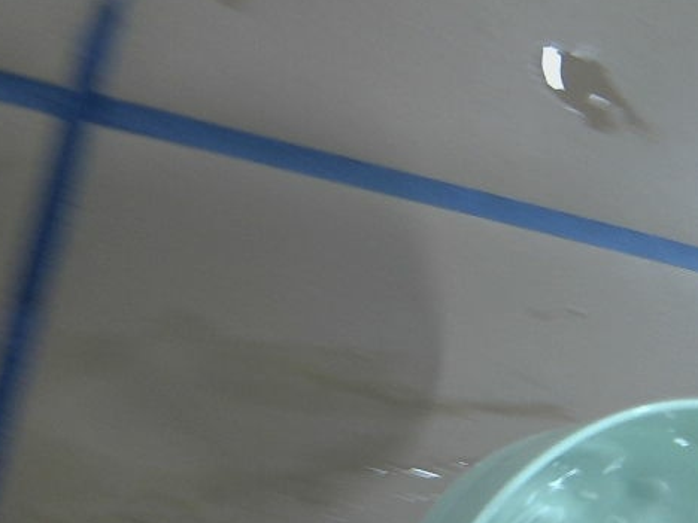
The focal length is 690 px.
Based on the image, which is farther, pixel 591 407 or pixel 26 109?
pixel 591 407

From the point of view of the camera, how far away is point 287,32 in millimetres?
243

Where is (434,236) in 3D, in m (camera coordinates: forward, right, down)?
(0.257, 0.032, -0.009)

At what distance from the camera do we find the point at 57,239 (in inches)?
8.72

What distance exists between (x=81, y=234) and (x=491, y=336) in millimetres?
150

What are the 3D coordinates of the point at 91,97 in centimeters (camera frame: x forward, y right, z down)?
(22.5, -8.3, -5.3)

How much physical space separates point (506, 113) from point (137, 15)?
13.6 cm

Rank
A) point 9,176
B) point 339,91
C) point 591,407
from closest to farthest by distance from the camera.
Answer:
point 9,176 → point 339,91 → point 591,407

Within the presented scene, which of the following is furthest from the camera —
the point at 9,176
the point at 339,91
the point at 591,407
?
the point at 591,407

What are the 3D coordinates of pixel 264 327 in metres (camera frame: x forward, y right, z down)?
(0.239, -0.029, 0.023)

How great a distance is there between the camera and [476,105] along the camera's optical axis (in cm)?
26.2

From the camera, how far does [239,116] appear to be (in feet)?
0.78

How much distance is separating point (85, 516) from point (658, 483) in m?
0.18

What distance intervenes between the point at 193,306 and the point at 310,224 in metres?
0.05

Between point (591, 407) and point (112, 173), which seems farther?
point (591, 407)

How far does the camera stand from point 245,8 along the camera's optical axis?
0.786 ft

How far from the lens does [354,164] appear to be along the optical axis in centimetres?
24.9

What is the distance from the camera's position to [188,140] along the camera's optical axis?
0.766ft

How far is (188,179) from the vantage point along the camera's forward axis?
0.765ft

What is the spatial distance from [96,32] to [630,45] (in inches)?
7.91

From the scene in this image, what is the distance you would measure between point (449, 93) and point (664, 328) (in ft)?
0.42

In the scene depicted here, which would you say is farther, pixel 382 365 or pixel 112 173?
pixel 382 365

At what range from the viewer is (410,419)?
0.829 ft
